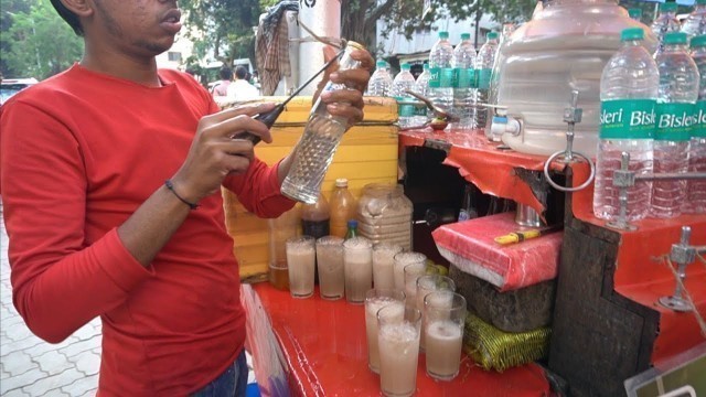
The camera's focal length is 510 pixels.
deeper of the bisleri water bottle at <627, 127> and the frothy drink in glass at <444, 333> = frothy drink in glass
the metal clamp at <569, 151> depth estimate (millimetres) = 692
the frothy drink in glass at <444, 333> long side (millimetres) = 131
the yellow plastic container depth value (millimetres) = 1109
